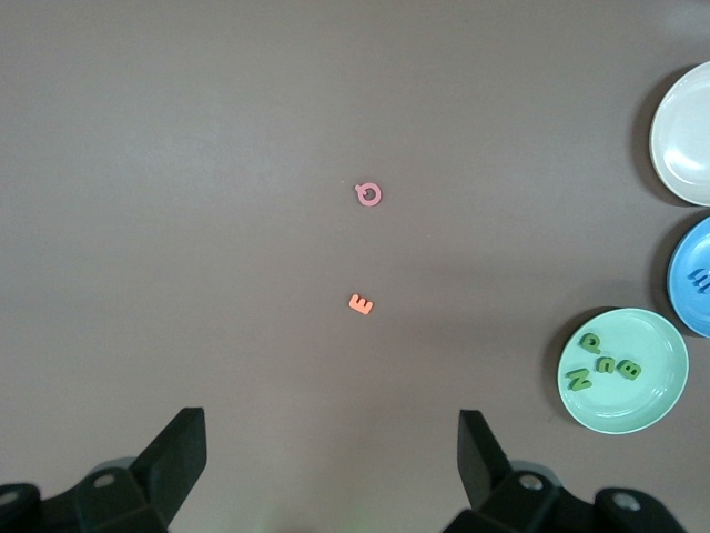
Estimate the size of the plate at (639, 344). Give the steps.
Physical size ≈ 19.1 cm
Opposite edges: (558, 371), (687, 371)
Size in the image = 687 - 558 = 129 px
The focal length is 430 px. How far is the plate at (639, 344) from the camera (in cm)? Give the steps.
Distance = focal length * physical size / size in the image = 430 * 19.1 / 129 = 63.7 cm
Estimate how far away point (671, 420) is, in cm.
68.5
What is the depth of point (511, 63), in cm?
59.7
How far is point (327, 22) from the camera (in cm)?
58.3
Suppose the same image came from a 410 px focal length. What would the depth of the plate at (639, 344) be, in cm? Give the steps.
Distance = focal length * physical size / size in the image = 410 * 19.1 / 129 = 60.7 cm
